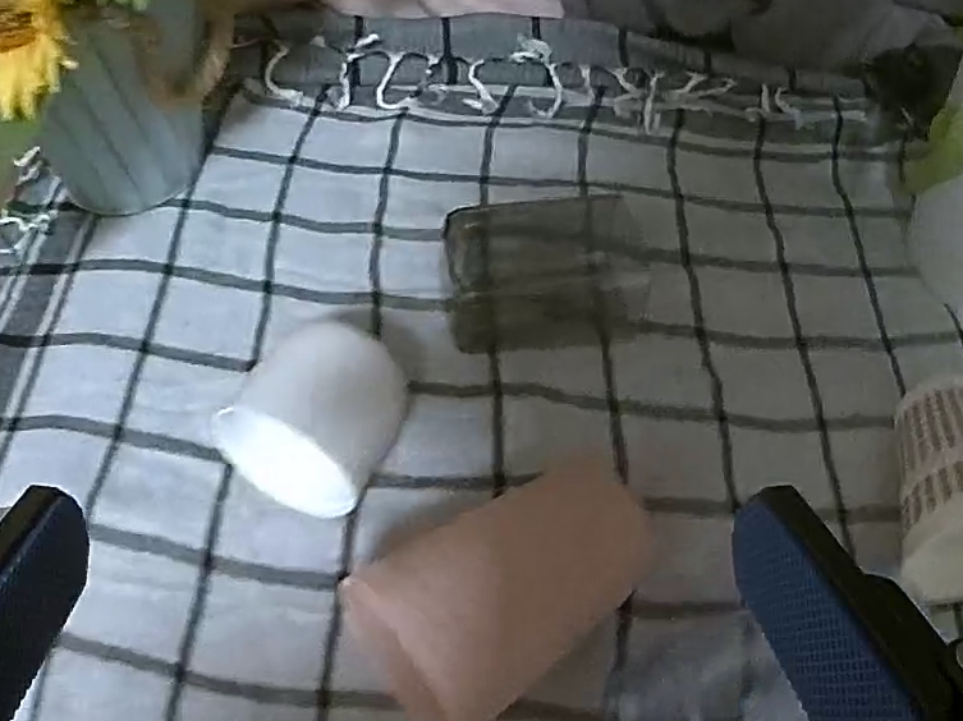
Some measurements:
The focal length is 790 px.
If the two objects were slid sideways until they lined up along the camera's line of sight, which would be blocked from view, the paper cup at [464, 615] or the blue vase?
the blue vase

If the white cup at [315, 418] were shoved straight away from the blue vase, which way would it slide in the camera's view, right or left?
right

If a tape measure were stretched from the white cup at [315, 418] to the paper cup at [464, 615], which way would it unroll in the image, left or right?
right

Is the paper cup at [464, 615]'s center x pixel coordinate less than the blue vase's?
no

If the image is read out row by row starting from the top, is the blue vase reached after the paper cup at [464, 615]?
no

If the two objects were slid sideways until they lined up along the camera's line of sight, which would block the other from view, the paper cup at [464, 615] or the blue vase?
the paper cup

